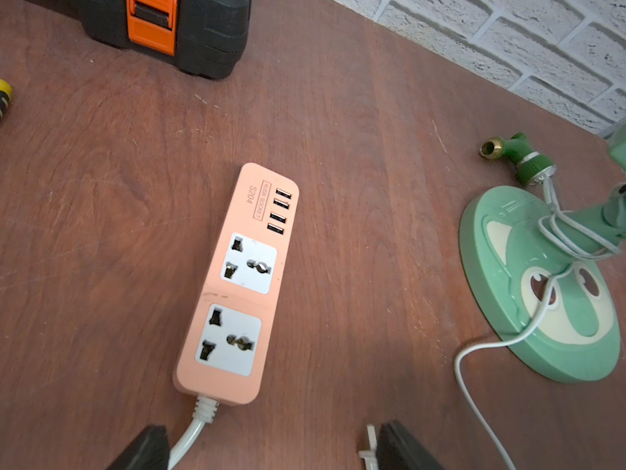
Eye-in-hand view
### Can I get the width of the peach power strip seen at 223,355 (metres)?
Roughly 0.047 m

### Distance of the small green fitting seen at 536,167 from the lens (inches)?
Roughly 15.5 in

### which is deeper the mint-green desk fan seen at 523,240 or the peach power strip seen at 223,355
The mint-green desk fan

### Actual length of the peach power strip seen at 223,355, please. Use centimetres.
Roughly 15.2 cm

